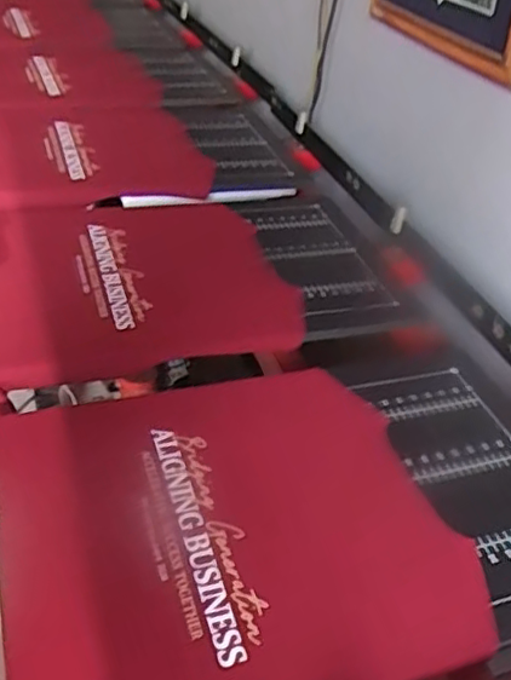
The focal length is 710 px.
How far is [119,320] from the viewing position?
0.934 metres

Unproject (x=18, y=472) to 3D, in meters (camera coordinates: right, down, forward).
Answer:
(-0.246, 0.139, 0.748)

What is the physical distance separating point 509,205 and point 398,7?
0.423 meters

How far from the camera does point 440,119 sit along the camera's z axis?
1.137 meters

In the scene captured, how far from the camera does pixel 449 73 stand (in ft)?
3.648

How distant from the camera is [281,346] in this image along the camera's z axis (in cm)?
94.1

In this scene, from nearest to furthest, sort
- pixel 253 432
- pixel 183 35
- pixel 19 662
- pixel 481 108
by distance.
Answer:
pixel 19 662 < pixel 253 432 < pixel 481 108 < pixel 183 35

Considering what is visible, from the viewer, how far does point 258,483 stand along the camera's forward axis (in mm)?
729

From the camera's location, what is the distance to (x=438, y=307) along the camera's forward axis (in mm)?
1165

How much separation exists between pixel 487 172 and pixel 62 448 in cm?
73.7

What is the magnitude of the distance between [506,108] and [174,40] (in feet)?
4.728

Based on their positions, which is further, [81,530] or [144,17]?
[144,17]

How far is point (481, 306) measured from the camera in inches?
39.15

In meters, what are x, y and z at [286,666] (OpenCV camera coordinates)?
(0.025, 0.268, 0.567)

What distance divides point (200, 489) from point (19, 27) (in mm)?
1656

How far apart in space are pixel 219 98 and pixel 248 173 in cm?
44.1

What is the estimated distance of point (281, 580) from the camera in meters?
0.630

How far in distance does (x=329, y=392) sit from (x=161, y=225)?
18.06 inches

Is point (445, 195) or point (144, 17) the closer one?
point (445, 195)

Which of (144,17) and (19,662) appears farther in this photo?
(144,17)

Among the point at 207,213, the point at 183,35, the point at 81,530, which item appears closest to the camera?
the point at 81,530

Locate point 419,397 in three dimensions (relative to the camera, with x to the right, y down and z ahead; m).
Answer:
(0.201, 0.070, 0.851)

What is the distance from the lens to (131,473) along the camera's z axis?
733 millimetres
